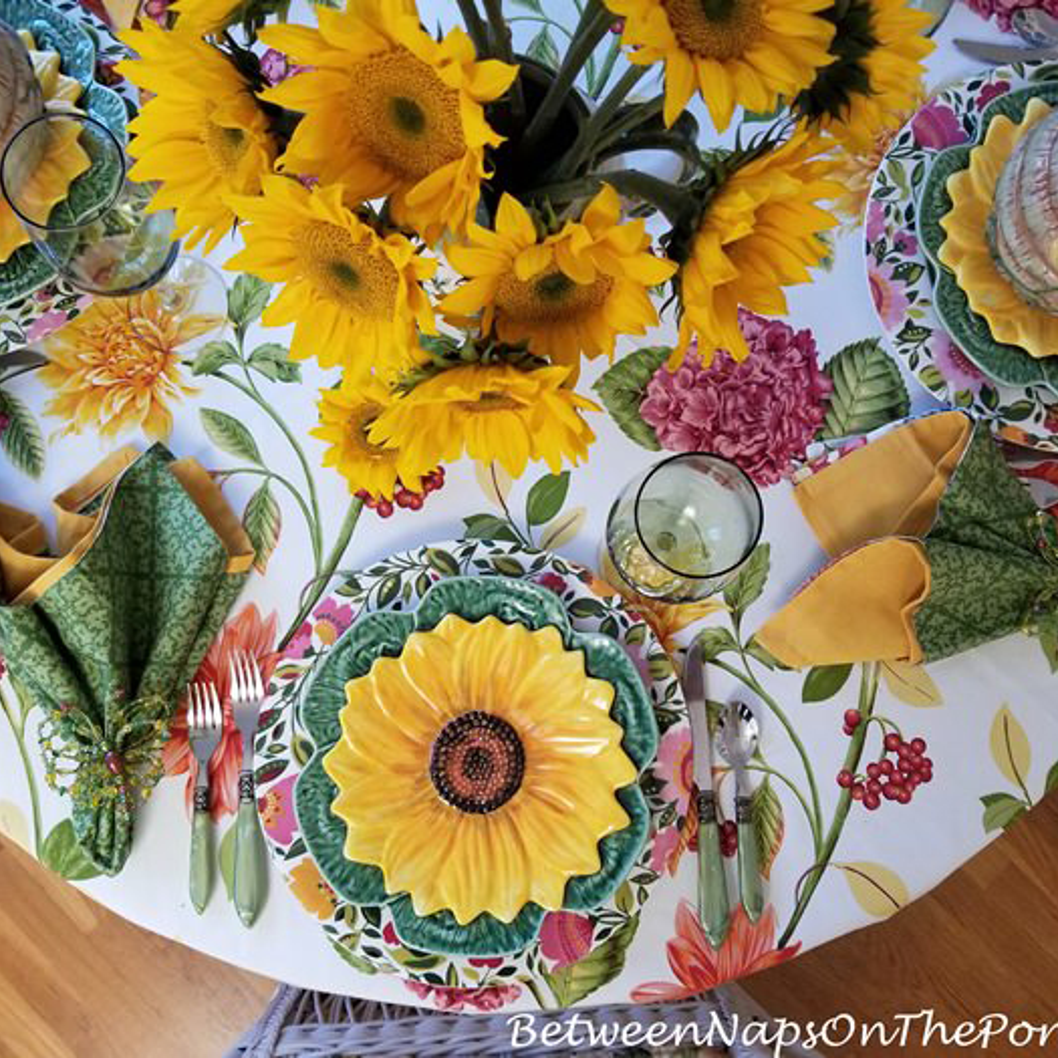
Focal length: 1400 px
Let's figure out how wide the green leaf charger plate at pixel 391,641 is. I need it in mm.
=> 272 millimetres.
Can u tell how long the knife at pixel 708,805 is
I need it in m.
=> 0.224 metres.
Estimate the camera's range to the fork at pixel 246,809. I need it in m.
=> 1.026 metres.
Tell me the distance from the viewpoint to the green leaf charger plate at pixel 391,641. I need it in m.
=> 1.017 metres.
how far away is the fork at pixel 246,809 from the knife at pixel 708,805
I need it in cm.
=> 33.8 centimetres.
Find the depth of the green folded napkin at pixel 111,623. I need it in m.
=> 1.015 metres.
